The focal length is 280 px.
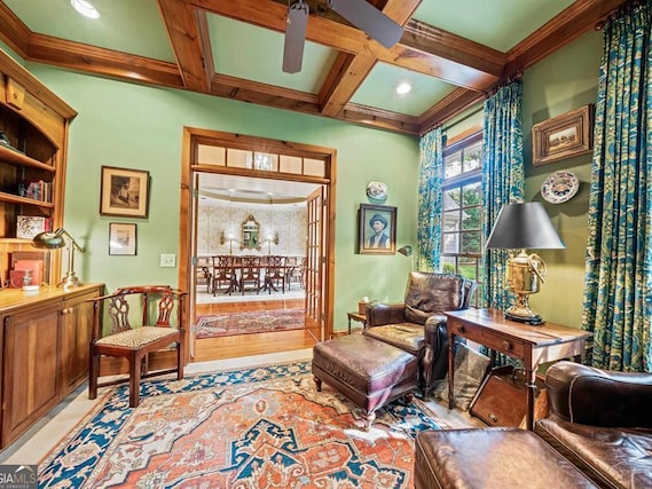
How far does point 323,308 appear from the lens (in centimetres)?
353

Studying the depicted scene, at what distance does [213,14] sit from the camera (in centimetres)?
209

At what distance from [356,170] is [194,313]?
2.65 metres

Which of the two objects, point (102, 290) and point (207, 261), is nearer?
point (102, 290)

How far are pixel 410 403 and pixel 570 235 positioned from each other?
1786 mm

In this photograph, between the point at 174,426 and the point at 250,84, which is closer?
the point at 174,426

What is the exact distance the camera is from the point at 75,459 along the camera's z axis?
1576 mm

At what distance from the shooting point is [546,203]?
223 cm

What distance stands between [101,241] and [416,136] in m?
3.90

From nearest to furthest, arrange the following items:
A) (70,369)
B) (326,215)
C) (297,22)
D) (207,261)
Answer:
1. (297,22)
2. (70,369)
3. (326,215)
4. (207,261)

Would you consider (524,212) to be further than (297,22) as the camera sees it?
Yes

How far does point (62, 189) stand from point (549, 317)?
14.3 ft

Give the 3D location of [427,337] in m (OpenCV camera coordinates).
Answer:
(0.83, 0.75, 2.22)

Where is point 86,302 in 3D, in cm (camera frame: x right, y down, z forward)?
(-205, 50, 241)

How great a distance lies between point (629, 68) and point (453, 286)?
1892 mm

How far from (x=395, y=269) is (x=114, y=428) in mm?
3167

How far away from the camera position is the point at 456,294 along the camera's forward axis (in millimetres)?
2588

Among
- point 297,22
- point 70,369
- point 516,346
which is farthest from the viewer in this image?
point 70,369

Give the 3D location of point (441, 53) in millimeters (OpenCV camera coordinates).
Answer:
(966, -1590, 2276)

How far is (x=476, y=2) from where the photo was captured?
6.41ft

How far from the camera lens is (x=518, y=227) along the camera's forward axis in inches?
71.7

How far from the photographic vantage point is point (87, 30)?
235 centimetres

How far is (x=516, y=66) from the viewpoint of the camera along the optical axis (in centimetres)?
244
